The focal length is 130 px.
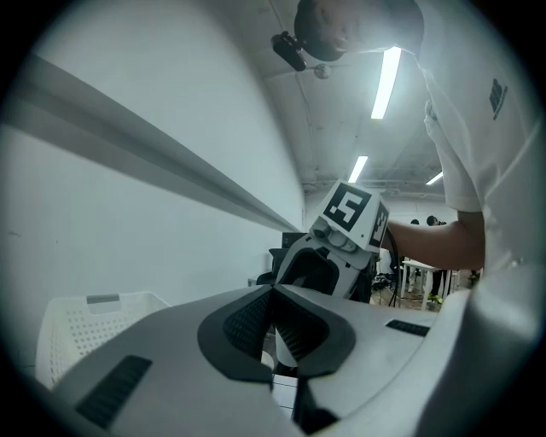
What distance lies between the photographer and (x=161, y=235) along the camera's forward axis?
1.551 ft

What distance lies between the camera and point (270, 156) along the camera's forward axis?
4.694 feet

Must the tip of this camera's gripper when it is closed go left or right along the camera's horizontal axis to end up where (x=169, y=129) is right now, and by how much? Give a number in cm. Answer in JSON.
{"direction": "left", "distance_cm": 40.3}

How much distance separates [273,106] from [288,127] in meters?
0.592

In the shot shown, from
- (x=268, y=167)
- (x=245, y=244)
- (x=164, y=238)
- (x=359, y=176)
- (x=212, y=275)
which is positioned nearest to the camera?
(x=164, y=238)

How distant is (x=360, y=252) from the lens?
0.487 feet

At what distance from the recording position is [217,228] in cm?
83.1

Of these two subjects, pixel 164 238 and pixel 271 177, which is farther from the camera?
pixel 271 177

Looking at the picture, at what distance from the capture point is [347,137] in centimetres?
238.1

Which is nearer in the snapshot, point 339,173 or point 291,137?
point 291,137

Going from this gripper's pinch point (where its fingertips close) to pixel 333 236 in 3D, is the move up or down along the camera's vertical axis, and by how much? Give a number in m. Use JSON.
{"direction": "up", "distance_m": 0.026}

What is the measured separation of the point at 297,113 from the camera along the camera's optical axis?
71.88 inches

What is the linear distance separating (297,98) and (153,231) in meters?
2.360

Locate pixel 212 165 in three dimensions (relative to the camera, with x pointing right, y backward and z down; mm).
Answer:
(-305, -591, -265)

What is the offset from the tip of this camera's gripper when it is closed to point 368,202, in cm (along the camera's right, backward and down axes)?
(10.1, -1.7, -7.0)

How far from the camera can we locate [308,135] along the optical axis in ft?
7.475

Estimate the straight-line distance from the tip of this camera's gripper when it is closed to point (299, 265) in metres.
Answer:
0.119

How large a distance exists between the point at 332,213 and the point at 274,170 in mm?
1475

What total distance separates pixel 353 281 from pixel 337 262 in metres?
0.033

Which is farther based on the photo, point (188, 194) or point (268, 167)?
point (268, 167)

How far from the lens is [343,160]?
3117mm

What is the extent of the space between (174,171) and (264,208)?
0.925 metres

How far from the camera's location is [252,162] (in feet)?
3.282

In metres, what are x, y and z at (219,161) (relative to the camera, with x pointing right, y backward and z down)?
(-0.292, -0.644, -0.306)

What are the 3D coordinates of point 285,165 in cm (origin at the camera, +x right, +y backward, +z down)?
(20.6, -209.6, -89.2)

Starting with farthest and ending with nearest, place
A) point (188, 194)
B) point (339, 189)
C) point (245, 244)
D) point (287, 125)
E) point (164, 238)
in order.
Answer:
point (287, 125)
point (245, 244)
point (188, 194)
point (164, 238)
point (339, 189)

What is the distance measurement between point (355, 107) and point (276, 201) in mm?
2284
